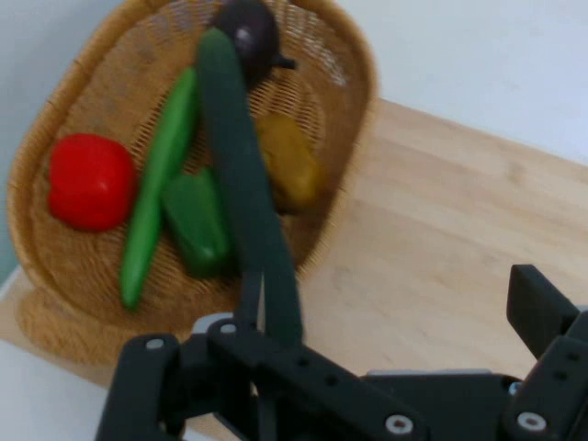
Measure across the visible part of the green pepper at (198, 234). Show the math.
Actual span ≈ 8.6 cm
Edges: (181, 174), (211, 276)
Span in the image = sqrt((211 - 181)^2 + (276 - 174)^2) = 106 px
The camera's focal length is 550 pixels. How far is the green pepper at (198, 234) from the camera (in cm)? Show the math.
Distance = focal length * actual span / span in the image = 550 * 8.6 / 106 = 44.6 cm
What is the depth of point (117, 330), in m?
0.395
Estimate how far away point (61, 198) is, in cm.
44.2
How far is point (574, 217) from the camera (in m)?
0.515
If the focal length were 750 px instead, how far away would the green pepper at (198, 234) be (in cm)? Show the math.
Distance = focal length * actual span / span in the image = 750 * 8.6 / 106 = 60.8 cm
